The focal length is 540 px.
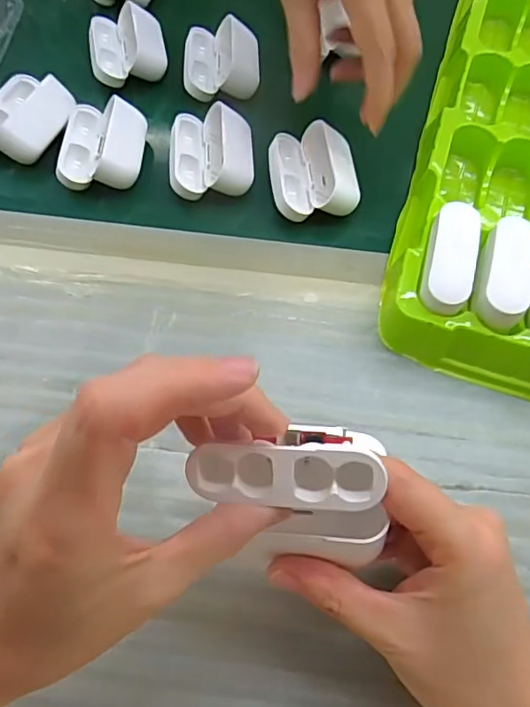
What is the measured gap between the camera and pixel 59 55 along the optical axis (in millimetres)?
527

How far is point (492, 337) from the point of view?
0.28m

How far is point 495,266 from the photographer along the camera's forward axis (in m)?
0.28

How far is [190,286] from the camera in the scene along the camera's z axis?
1.041ft

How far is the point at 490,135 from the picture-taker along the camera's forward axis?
0.34 meters

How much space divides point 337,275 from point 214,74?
0.19m

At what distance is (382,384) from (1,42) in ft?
1.25

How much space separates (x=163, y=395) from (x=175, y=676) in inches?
6.39

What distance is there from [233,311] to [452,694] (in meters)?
0.20

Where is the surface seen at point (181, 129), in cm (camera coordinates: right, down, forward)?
(-5.6, -15.0, 36.3)

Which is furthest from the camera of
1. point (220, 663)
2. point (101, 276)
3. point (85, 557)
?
point (101, 276)

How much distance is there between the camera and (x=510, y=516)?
263 millimetres

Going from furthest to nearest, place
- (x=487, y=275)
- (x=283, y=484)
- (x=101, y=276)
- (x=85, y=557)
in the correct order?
(x=101, y=276) > (x=487, y=275) > (x=283, y=484) > (x=85, y=557)

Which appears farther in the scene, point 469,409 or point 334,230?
point 334,230

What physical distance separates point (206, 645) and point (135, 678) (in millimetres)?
31

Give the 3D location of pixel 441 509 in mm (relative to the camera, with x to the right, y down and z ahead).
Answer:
(62, 55, 188)

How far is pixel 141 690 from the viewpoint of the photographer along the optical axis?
0.22 metres

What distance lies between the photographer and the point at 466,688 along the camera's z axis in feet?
0.60

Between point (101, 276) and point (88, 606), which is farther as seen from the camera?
point (101, 276)

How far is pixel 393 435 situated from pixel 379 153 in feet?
0.67

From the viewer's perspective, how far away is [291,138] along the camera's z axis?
1.180ft

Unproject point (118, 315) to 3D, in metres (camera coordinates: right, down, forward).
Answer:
(-0.084, -0.021, 0.308)

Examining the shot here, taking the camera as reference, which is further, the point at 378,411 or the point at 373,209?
the point at 373,209
